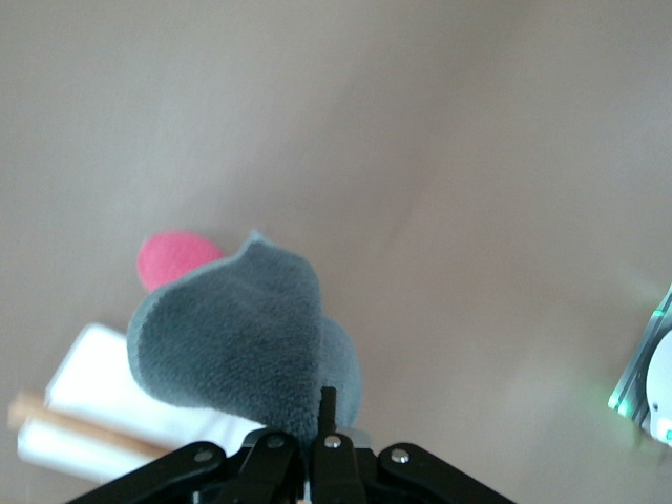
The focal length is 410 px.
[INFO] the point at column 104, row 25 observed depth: 12.2 inches
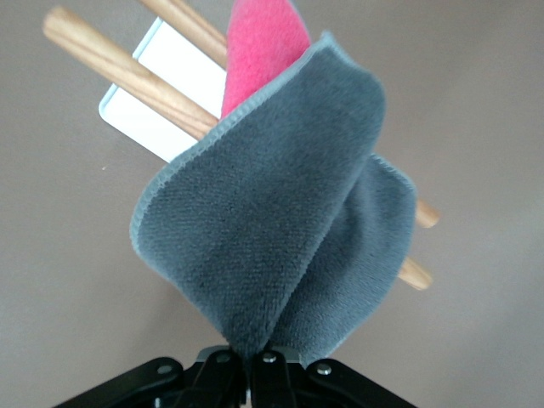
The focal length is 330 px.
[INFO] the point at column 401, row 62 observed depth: 12.1 inches
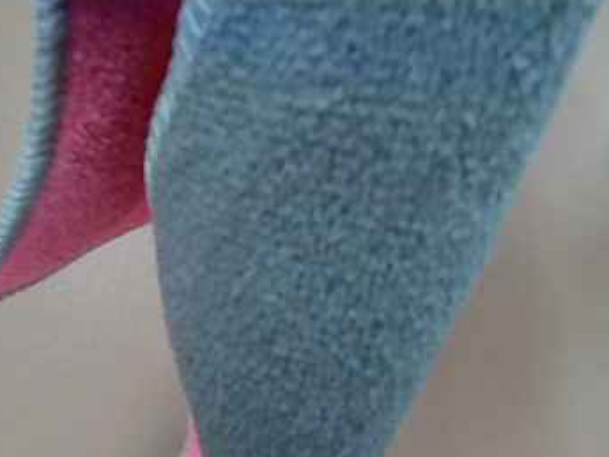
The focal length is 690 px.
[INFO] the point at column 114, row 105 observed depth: 4.4 inches
